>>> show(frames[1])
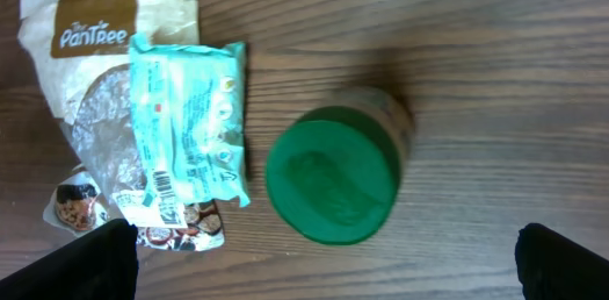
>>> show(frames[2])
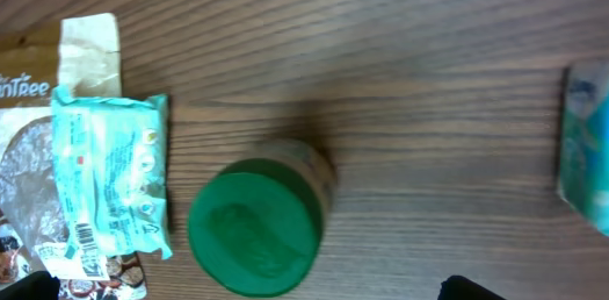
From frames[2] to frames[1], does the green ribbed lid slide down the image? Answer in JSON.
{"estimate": "no"}
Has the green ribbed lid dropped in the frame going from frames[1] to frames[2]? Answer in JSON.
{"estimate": "yes"}
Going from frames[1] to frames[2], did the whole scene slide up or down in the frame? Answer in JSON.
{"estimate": "down"}
